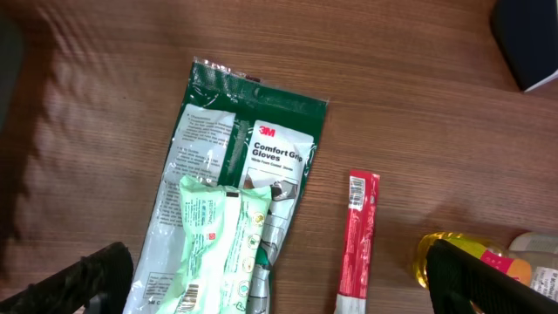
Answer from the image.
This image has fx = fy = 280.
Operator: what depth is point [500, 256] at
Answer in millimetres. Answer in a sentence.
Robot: Along the camera's viewing axis, point [500, 256] is 228 millimetres out.
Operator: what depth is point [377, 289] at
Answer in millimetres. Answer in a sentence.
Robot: Along the camera's viewing axis, point [377, 289] is 284 millimetres out.
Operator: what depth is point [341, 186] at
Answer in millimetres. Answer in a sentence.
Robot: Along the camera's viewing axis, point [341, 186] is 293 millimetres out.
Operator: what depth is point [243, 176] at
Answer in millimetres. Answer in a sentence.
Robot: Along the camera's viewing axis, point [243, 176] is 269 millimetres out.
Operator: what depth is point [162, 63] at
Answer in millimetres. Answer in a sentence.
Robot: Along the camera's viewing axis, point [162, 63] is 288 millimetres out.
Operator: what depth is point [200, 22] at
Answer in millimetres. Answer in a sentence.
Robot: Along the camera's viewing axis, point [200, 22] is 298 millimetres out.
